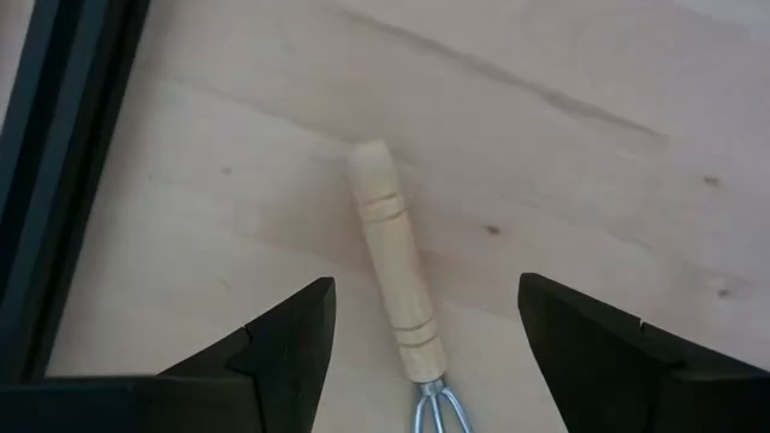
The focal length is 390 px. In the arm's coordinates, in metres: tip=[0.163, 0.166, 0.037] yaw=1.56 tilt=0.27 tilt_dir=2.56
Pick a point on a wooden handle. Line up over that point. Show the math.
Wooden handle: at (373, 168)
Spot straight below the gripper: (398, 256)
Offset right in the picture ≈ -0.009 m
Offset up in the picture ≈ 0.034 m
Picture right, in the arm's axes = (cos(yaw), sin(yaw)) = (cos(1.56), sin(1.56)) = (0.011, 1.000)
Picture up, in the arm's axes = (-sin(yaw), cos(yaw)) = (-1.000, 0.011)
Move = offset right × picture right + offset up × picture up = -0.009 × (0.011, 1.000) + 0.034 × (-1.000, 0.011) = (-0.034, -0.009) m
Target = tip + move = (0.163, 0.166) + (-0.034, -0.009) = (0.129, 0.157) m
Distance to move = √((-0.034)² + (-0.009)²) = 0.035 m
Lined up before moving (within 0.02 m)? 0.035 ≥ 0.02, so no
